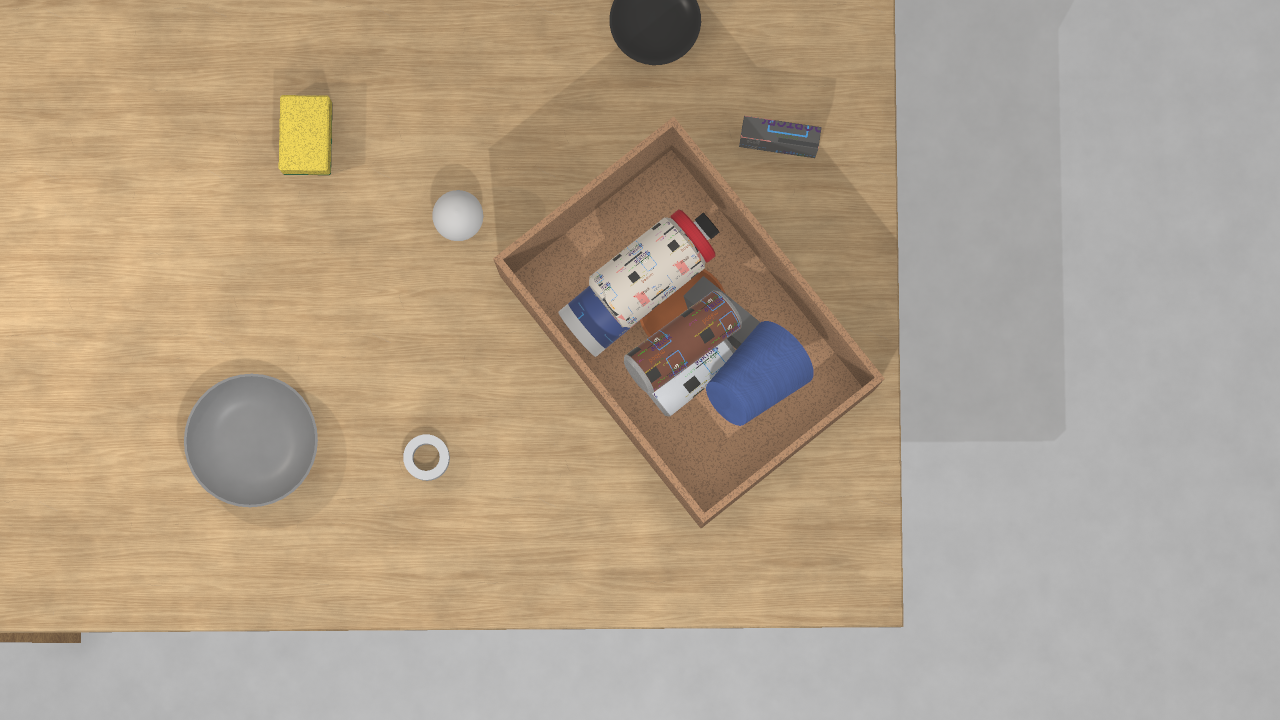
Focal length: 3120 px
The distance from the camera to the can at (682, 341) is 349 cm.
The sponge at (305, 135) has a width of 6 cm.
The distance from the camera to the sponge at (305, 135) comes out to 366 cm.
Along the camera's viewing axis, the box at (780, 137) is 362 cm out.
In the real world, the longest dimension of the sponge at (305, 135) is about 9 cm.
